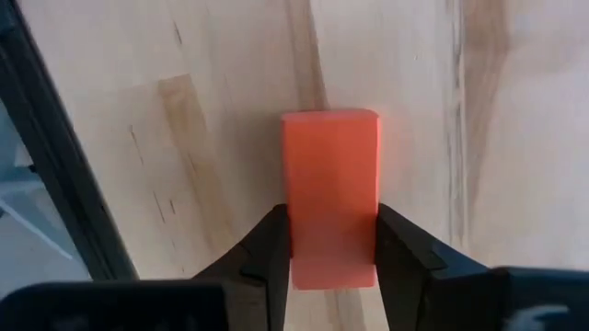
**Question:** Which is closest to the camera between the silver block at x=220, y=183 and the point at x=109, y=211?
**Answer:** I can't tell, because I don't see any silver block.

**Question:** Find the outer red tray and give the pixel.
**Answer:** I can't find the outer red tray in this picture.

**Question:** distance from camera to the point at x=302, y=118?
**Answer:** 8.7 cm

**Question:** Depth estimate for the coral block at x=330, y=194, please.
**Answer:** 9.0 cm

